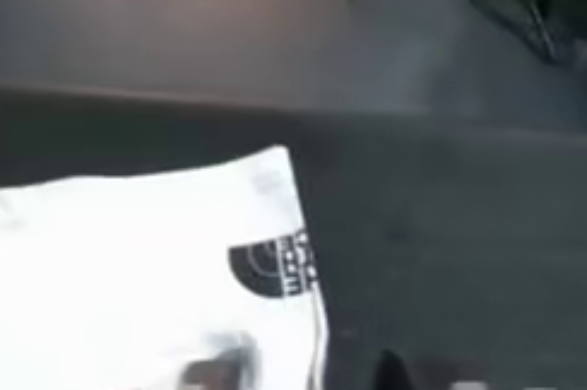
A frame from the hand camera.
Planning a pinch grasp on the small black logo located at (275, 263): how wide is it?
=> 2.6cm.
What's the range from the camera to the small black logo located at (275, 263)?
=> 25.8cm.
